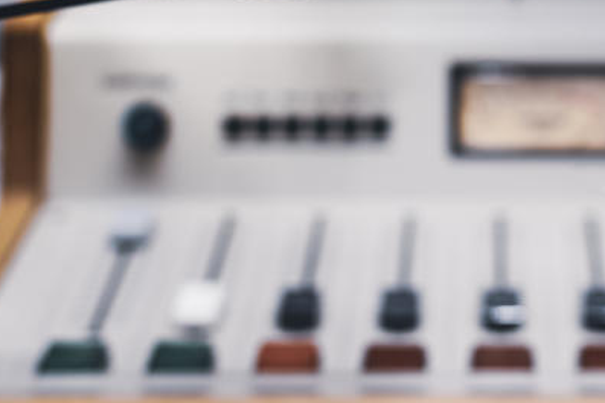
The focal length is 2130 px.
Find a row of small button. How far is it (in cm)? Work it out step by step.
Position in the image: (307, 127)
Endpoints: (223, 127), (390, 127)
Size in pixels = 390 − 223 = 167 px
Actual size ≈ 7.0 cm
Depth = focal length × actual size ÷ size in pixels = 2130 × 7.0 ÷ 167 = 89.3 cm
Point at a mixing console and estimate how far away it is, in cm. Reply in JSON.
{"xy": [553, 301], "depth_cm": 81.7}
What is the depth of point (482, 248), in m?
0.86
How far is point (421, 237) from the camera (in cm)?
86.7
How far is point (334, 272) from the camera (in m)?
0.84
